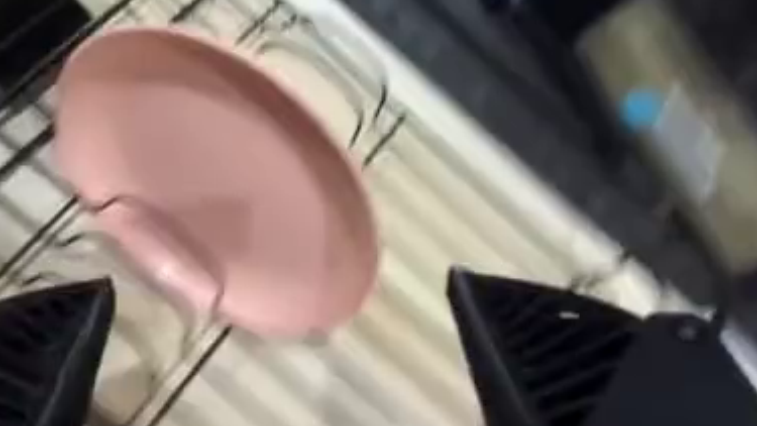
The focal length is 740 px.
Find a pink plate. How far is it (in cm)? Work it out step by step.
Pixel: (204, 180)
Edge pixels: (81, 47), (350, 315)
Apparent size = √((350 - 81)² + (315 - 47)²) = 380 px
Real size ≈ 19.0 cm
Depth = focal length × real size / apparent size = 740 × 19.0 / 380 = 37.0 cm
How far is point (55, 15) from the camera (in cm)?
40.3
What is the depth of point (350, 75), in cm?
49.6
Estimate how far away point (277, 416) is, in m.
0.416
